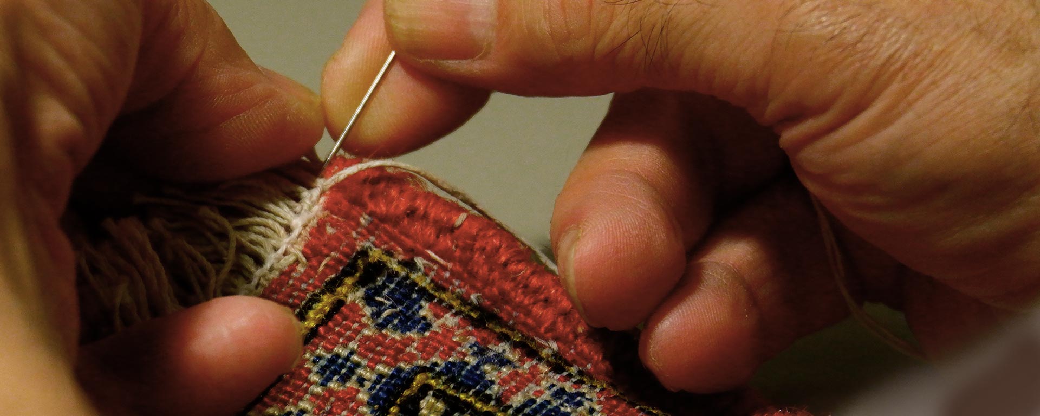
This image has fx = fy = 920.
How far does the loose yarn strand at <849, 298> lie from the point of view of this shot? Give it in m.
0.120 m
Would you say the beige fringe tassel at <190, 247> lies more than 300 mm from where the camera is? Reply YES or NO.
NO
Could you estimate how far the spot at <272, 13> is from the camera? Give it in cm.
16.3 cm
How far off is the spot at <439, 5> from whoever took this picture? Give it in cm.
11.1 cm
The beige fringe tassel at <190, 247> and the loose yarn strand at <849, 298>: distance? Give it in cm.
8.2 cm
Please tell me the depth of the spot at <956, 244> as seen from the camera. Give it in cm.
10.8 cm
